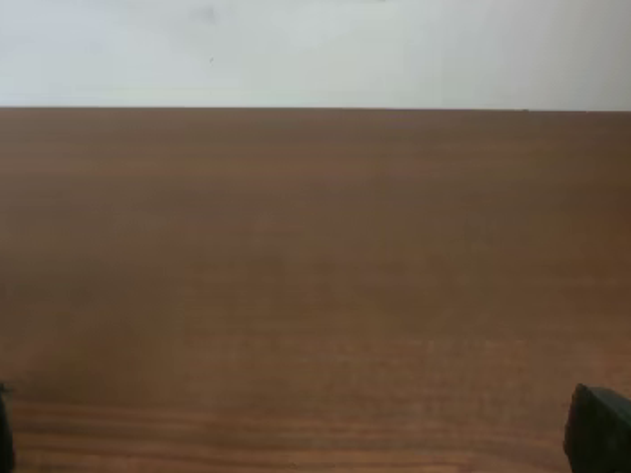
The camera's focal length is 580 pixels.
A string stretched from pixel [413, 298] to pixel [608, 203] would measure 211 mm.
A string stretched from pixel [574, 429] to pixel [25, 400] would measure 285 mm.
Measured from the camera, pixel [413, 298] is 373 mm away.
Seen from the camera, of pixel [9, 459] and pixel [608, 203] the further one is pixel [608, 203].
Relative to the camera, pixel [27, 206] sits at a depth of 448 mm.
